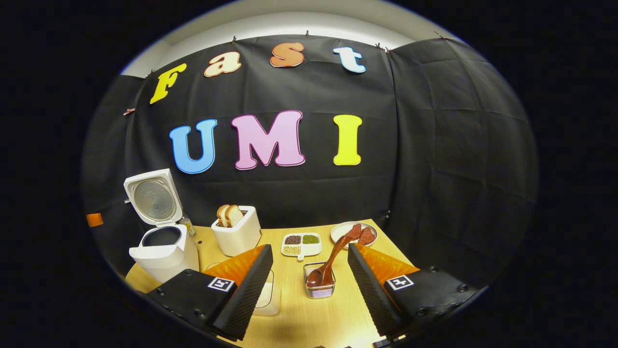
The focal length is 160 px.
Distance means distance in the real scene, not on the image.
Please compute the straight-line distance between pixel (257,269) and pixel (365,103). 95.4cm
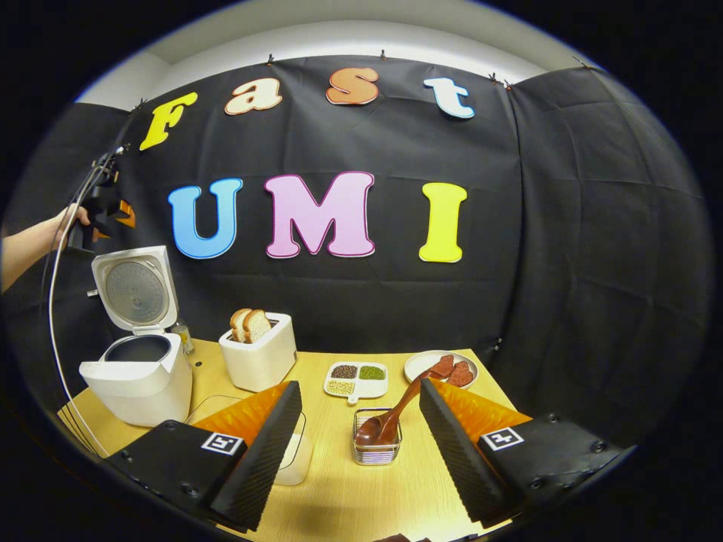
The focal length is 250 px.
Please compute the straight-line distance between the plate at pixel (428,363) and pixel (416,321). 22.9cm
